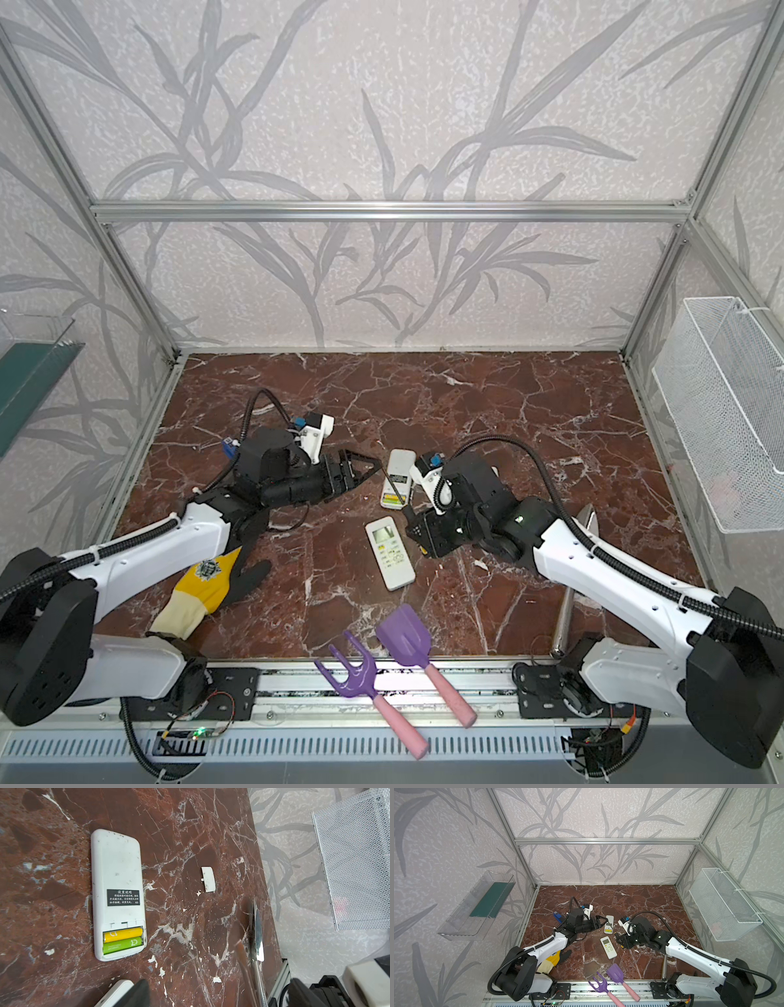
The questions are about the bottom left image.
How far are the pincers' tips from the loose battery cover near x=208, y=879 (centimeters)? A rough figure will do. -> 28 centimeters
